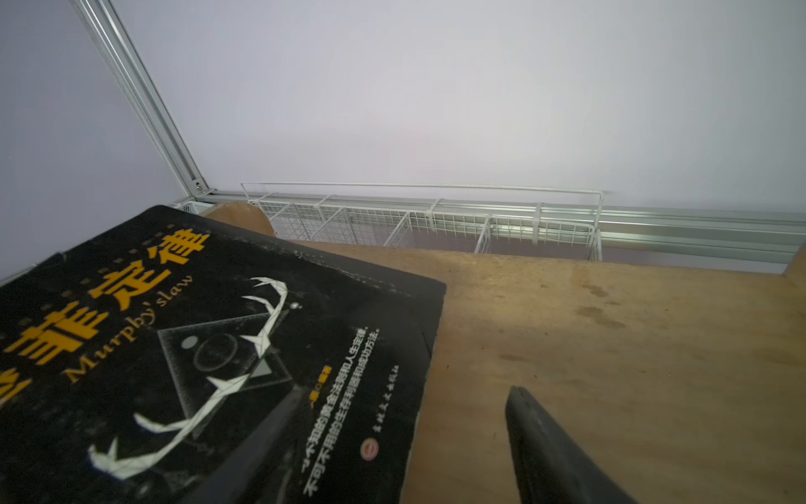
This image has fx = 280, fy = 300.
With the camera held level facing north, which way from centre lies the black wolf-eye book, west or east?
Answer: west
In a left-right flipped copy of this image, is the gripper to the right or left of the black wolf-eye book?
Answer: left
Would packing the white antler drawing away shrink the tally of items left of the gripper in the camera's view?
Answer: yes
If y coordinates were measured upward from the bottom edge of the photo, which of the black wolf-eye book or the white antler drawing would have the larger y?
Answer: the black wolf-eye book
